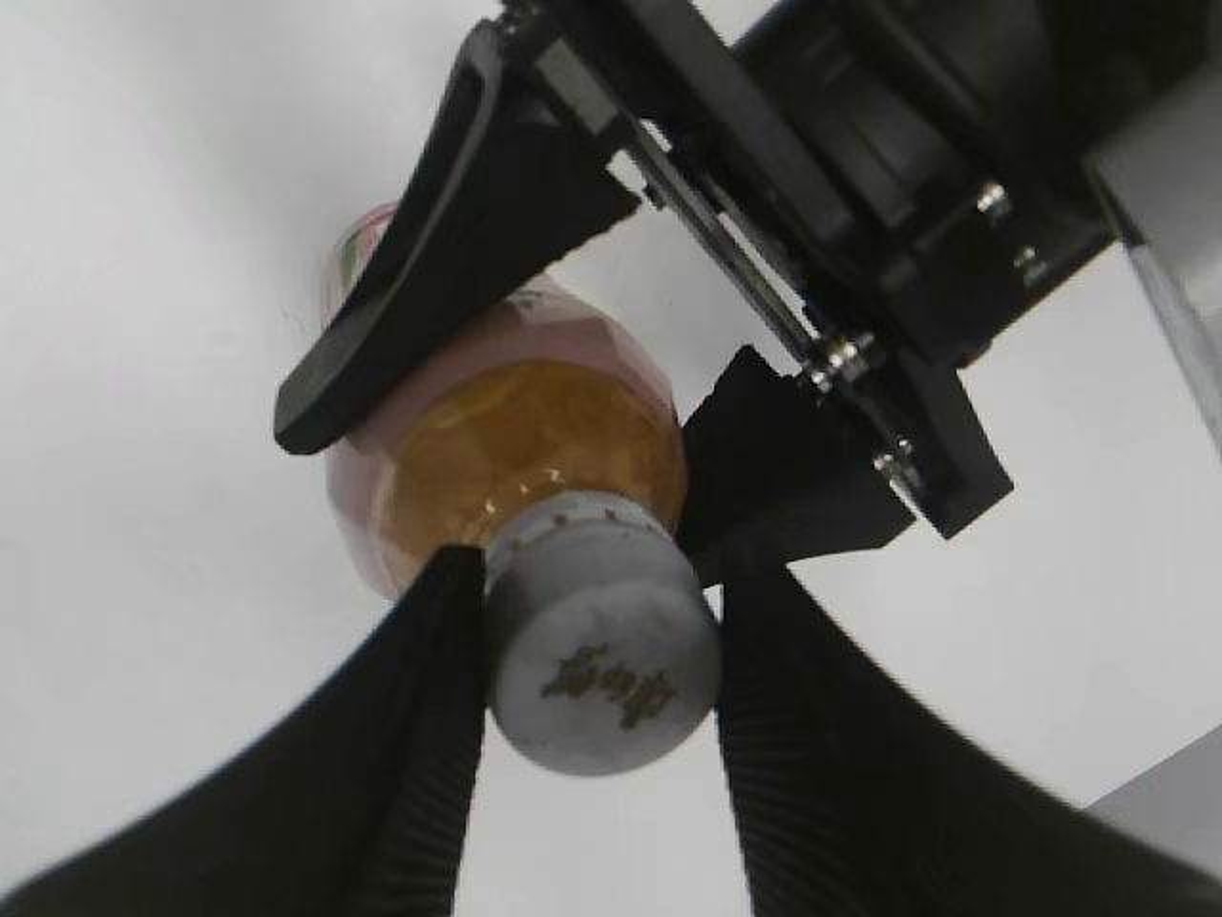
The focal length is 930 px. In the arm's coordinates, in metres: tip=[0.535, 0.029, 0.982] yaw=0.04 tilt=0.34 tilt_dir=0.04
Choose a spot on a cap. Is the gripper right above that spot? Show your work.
Cap: at (602, 660)
Spot straight below the gripper: (606, 619)
Error right in the picture ≈ -0.004 m
Error up in the picture ≈ 0.002 m
Picture right, in the arm's axes = (cos(yaw), sin(yaw)) = (cos(0.04), sin(0.04)) = (0.999, 0.040)
Picture up, in the arm's axes = (-sin(yaw), cos(yaw)) = (-0.040, 0.999)
Move = error right × picture right + error up × picture up = -0.004 × (0.999, 0.040) + 0.002 × (-0.040, 0.999) = (-0.004, 0.002) m
Target = tip + move = (0.535, 0.029) + (-0.004, 0.002) = (0.531, 0.031) m
Length of the move = √((-0.004)² + 0.002²) = 0.004 m
Lined up (within 0.02 m)? 0.004 < 0.02, so yes
